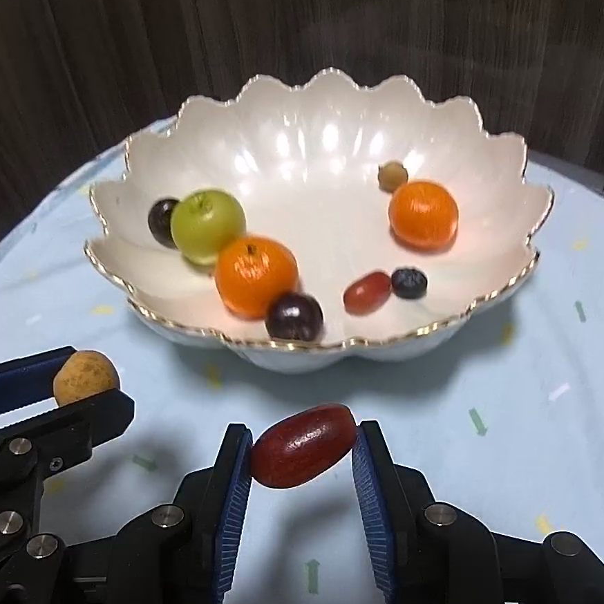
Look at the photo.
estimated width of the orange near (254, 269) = 5 cm
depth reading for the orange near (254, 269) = 23 cm
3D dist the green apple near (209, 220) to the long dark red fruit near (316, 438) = 18 cm
